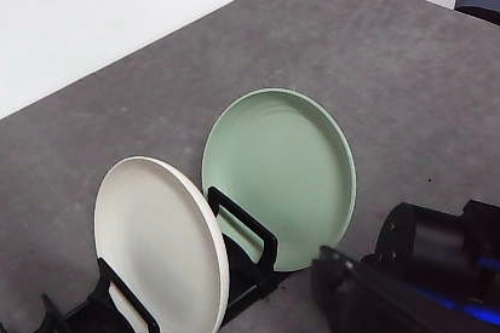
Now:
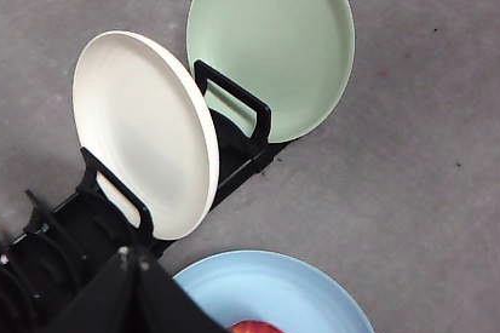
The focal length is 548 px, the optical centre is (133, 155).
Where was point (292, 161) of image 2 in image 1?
[295, 290]
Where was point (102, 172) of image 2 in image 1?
[115, 283]
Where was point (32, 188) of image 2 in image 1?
[46, 292]
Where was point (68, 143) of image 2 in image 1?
[82, 250]
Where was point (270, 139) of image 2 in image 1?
[276, 268]
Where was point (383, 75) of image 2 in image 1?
[381, 217]
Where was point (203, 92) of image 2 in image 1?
[216, 217]
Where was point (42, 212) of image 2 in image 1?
[56, 317]
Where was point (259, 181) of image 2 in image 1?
[263, 306]
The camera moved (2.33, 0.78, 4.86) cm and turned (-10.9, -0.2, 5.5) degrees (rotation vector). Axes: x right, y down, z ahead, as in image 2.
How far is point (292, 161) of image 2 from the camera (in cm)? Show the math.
In image 1: (295, 290)
Lens distortion: small
Corrected for the turn = (295, 290) rotated by (10.9, 0.2, -5.5) degrees = (300, 168)
Shift in x = 300 - 292 = 8 px, too small to triangulate
Depth: about 58.2 cm
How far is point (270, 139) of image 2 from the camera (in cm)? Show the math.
In image 1: (276, 268)
Lens distortion: small
Corrected for the turn = (276, 268) rotated by (10.9, 0.2, -5.5) degrees = (280, 148)
Shift in x = 280 - 270 = 10 px
Pixels from centre = 280 - 133 = 147 px
Depth = (focal length * move right - pixels from centre * move ahead) / shift = (548 * 2.33 - 147 * 4.86) / 10 = (1276.84 - 714.42) / 10 = 562.42 / 10 = 56.2 cm
